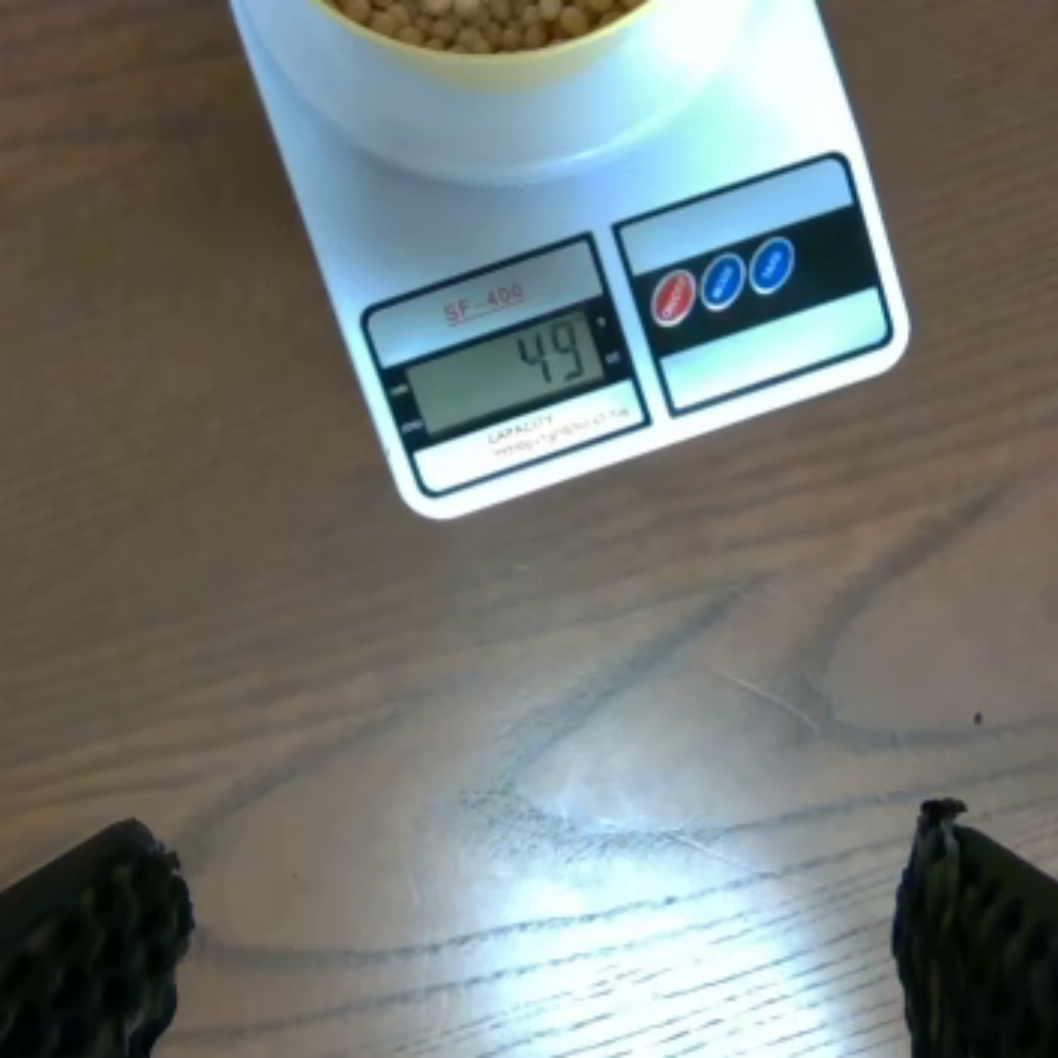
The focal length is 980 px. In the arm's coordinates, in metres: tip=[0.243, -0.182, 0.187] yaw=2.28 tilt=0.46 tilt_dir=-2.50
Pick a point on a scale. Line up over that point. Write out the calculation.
Scale: pixel (609, 331)
Spot straight below the gripper: (517, 654)
Offset right in the image ≈ 0.024 m
Offset up in the image ≈ 0.093 m
Image right, in the arm's axes = (cos(yaw), sin(yaw)) = (cos(2.28), sin(2.28)) = (-0.651, 0.759)
Image up, in the arm's axes = (-sin(yaw), cos(yaw)) = (-0.759, -0.651)
Move = offset right * image right + offset up * image up = 0.024 * (-0.651, 0.759) + 0.093 * (-0.759, -0.651) = (-0.086, -0.042) m
Target = tip + move = (0.243, -0.182) + (-0.086, -0.042) = (0.157, -0.224) m
Distance to move = sqrt((-0.086)^2 + (-0.042)^2) = 0.096 m
Lined up already (within 0.02 m)? 0.096 >= 0.02, so no
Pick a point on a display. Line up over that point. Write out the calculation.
Display: pixel (514, 367)
Spot straight below the gripper: (517, 654)
Offset right in the image ≈ -0.002 m
Offset up in the image ≈ 0.082 m
Image right, in the arm's axes = (cos(yaw), sin(yaw)) = (cos(2.28), sin(2.28)) = (-0.651, 0.759)
Image up, in the arm's axes = (-sin(yaw), cos(yaw)) = (-0.759, -0.651)
Move = offset right * image right + offset up * image up = -0.002 * (-0.651, 0.759) + 0.082 * (-0.759, -0.651) = (-0.061, -0.055) m
Target = tip + move = (0.243, -0.182) + (-0.061, -0.055) = (0.182, -0.237) m
Distance to move = sqrt((-0.061)^2 + (-0.055)^2) = 0.082 m
Lined up already (within 0.02 m)? 0.082 >= 0.02, so no
